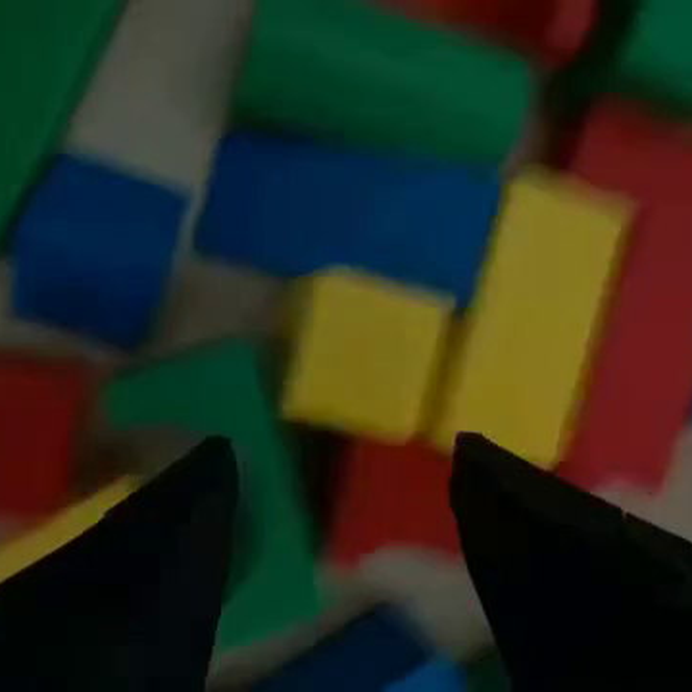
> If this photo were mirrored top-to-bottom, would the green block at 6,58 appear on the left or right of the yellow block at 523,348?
left
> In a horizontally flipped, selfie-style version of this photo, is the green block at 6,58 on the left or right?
right
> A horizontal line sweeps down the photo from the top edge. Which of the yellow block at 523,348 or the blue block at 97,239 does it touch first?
the blue block
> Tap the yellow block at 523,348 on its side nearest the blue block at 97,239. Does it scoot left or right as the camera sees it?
right
